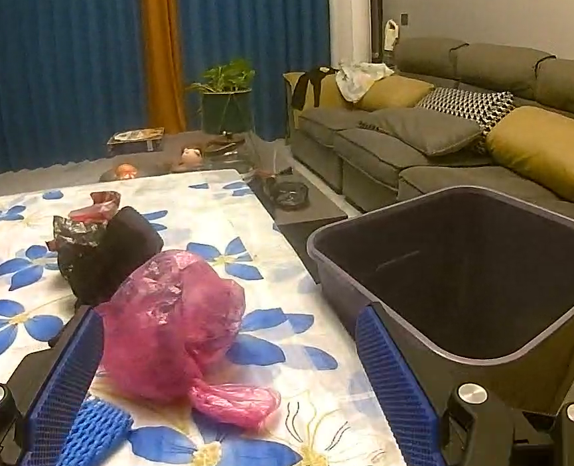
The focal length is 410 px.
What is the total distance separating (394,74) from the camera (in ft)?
8.24

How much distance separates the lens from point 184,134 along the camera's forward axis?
77.72 inches

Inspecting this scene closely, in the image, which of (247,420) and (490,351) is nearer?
(247,420)

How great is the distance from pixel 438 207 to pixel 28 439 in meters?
0.43

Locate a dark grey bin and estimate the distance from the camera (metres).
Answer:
(470, 267), 0.443 metres

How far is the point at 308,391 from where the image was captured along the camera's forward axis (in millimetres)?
260

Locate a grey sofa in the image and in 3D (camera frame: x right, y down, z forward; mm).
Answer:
(498, 70), at (1138, -815, 1823)

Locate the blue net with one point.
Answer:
(78, 446)

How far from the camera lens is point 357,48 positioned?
3033 millimetres

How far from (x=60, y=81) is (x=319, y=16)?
87.41 inches

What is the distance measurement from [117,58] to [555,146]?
2957 millimetres

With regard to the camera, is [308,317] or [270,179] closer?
[308,317]

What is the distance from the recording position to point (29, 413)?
6.4 cm

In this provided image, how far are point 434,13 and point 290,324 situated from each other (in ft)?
9.43

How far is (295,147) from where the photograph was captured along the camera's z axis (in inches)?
111.07

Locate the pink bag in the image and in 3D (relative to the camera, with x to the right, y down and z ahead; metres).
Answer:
[178, 320], at (-0.063, 0.052, 0.232)

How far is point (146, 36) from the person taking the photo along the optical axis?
2.79m

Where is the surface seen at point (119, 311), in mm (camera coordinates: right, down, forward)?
(-103, 50, 236)

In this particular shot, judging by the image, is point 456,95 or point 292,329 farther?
point 456,95

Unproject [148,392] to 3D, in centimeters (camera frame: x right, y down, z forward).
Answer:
(-8.3, 10.1, 23.2)

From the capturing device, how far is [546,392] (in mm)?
255
